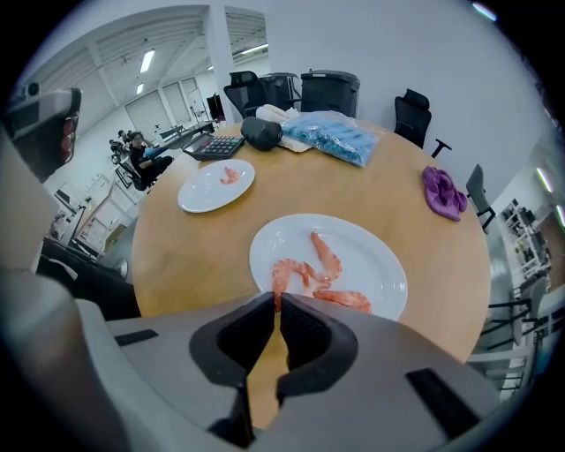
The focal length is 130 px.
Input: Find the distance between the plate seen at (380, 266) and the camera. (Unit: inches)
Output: 4.9 inches
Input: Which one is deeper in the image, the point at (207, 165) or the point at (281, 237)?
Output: The point at (207, 165)
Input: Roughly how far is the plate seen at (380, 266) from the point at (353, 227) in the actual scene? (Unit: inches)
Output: 2.2 inches
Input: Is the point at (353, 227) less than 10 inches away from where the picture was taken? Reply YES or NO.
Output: YES
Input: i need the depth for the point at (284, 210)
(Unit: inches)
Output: 7.4 inches
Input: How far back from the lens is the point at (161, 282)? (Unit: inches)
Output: 5.5 inches
